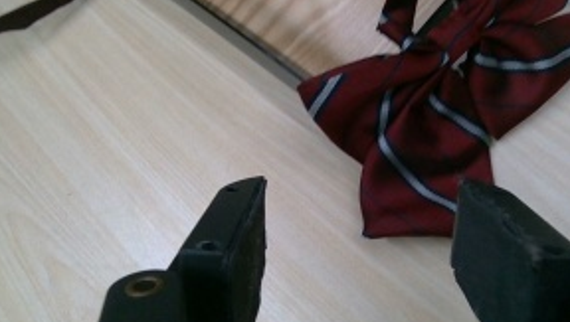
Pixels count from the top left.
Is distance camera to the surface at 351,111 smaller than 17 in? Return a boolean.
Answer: true
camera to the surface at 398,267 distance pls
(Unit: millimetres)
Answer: approximately 192 mm
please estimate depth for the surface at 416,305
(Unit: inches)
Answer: approximately 7.3 in
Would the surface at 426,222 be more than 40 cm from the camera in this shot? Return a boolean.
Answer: false
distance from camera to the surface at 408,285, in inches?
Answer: approximately 7.4 in
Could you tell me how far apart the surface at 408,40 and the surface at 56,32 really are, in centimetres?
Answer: approximately 23.4 cm
